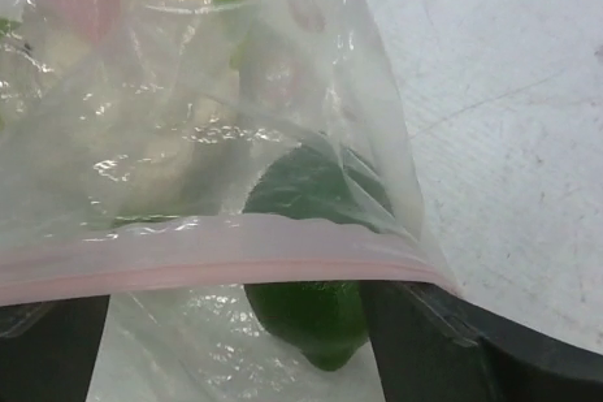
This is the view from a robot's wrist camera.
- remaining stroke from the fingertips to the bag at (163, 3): 162 mm.
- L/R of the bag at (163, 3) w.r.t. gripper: Left.
